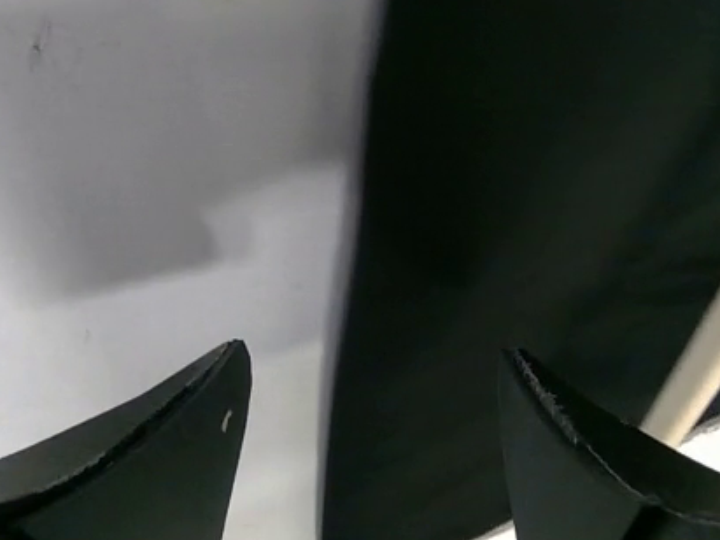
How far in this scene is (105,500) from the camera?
7.9 cm

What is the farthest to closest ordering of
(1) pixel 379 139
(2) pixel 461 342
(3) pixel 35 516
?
(2) pixel 461 342 > (1) pixel 379 139 > (3) pixel 35 516

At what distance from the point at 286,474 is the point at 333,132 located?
0.132 metres

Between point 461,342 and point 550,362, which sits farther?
point 550,362

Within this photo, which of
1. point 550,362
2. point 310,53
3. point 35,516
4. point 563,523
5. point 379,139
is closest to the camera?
point 35,516

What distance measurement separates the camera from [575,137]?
187 mm

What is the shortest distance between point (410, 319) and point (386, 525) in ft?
0.395

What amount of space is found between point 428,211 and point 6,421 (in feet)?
0.380

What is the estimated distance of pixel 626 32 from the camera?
0.560ft

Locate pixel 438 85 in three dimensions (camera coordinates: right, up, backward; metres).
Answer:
(0.018, 0.043, -0.158)

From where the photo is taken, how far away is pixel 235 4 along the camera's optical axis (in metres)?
0.128

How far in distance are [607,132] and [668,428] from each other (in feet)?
0.272

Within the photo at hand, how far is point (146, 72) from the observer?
0.423 feet

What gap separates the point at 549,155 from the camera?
0.614 feet

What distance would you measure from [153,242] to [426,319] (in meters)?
0.088

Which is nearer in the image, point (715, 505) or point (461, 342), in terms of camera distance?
point (715, 505)

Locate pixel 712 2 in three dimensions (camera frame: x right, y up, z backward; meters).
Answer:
(0.094, 0.072, -0.178)

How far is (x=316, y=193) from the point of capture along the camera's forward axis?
165 millimetres

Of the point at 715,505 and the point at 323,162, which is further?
the point at 323,162

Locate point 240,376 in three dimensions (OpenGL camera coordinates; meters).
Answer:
(-0.024, -0.022, -0.141)

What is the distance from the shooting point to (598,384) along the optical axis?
0.956ft

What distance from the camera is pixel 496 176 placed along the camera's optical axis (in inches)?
7.23

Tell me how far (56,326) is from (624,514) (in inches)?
5.16
